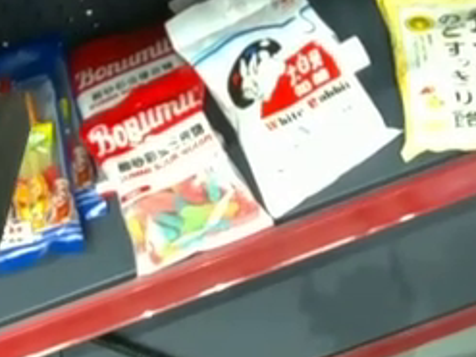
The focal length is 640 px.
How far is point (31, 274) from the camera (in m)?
0.577
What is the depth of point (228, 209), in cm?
56.6
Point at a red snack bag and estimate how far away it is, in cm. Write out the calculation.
Location: (193, 209)
Edges: (137, 88), (206, 249)
Span in pixels = √((206 − 137)² + (249 − 88)²) = 175 px
Physical span ≈ 16.9 cm
Distance from the camera = focal length × physical span ÷ span in pixels = 640 × 16.9 ÷ 175 = 61.8 cm
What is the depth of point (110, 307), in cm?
57.3
